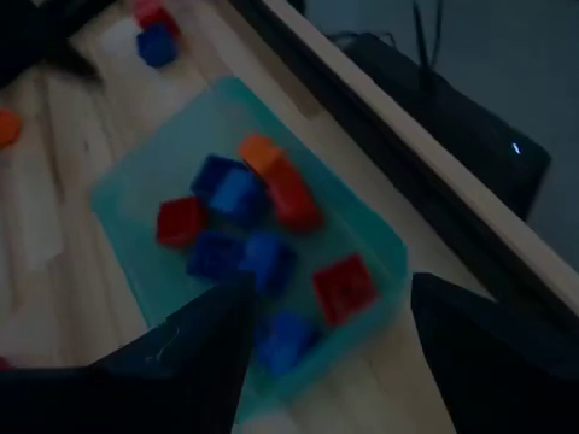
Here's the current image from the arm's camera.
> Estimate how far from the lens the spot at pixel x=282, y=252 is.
23.7 cm
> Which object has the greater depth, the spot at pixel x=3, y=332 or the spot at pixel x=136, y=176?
the spot at pixel x=3, y=332
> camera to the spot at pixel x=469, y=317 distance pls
7.6 cm
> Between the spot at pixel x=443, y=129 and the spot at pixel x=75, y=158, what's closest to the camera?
the spot at pixel x=75, y=158
